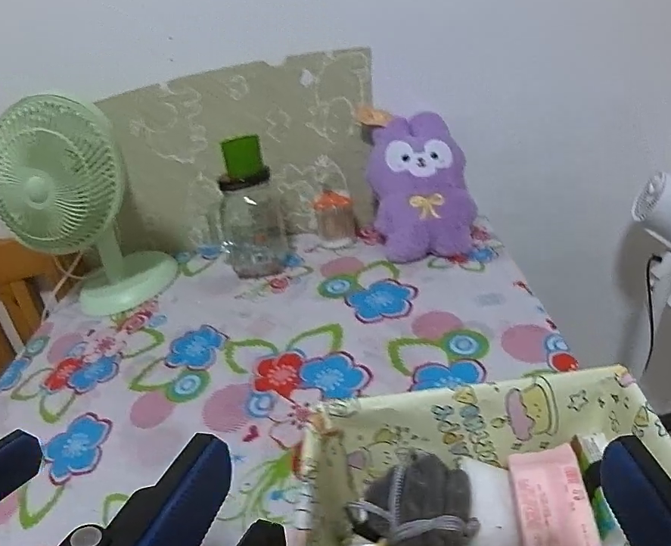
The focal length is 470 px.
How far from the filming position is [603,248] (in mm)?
765

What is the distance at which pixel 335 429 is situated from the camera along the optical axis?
0.837 ft

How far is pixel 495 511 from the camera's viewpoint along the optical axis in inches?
8.62

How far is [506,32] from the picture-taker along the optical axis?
609 millimetres

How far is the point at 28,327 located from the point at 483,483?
94.4cm

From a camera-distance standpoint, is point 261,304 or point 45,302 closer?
point 261,304

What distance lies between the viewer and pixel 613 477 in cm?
9.4

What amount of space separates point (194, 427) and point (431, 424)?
0.797ft

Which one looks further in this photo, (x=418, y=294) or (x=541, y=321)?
(x=418, y=294)

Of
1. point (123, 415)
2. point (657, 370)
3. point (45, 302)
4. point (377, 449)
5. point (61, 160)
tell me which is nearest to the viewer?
point (377, 449)

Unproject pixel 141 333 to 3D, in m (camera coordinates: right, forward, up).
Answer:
(-0.254, 0.563, -0.073)

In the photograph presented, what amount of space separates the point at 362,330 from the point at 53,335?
18.34 inches

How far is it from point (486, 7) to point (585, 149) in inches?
11.52

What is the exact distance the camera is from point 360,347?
0.470 m

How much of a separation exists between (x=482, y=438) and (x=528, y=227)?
0.583m

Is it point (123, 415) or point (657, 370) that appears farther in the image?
point (657, 370)

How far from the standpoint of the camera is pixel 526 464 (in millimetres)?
234

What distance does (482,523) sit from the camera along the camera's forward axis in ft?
0.699

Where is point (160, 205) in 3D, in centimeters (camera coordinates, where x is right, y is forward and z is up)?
(-30.0, 75.3, 11.6)

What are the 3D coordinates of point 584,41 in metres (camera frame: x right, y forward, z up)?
(0.376, 0.600, 0.382)

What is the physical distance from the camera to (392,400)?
25.6cm

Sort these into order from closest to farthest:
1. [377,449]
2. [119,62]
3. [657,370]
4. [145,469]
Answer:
[377,449] < [145,469] < [119,62] < [657,370]

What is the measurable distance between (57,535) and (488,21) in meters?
0.812
